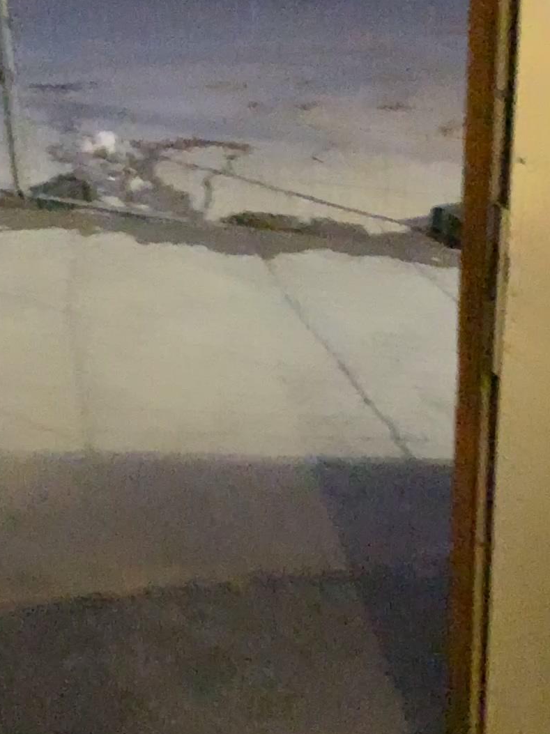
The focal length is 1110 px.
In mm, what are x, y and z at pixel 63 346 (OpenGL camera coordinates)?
(-831, 82, -4355)

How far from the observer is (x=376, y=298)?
4.64 metres

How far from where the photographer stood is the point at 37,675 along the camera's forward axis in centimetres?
230

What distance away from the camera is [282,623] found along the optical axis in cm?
243

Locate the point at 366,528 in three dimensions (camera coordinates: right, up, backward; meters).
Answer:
(0.23, -0.41, -2.80)

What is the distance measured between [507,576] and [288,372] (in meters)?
2.38

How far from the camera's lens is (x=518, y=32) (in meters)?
1.28

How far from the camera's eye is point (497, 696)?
1.66 metres

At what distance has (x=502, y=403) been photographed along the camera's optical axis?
1.45 metres

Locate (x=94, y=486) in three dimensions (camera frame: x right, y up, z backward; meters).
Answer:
(-0.51, -0.34, -3.13)

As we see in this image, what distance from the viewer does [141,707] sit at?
7.19 ft

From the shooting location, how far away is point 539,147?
1.33 m

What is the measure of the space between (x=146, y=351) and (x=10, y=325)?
2.47ft

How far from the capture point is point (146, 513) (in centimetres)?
295
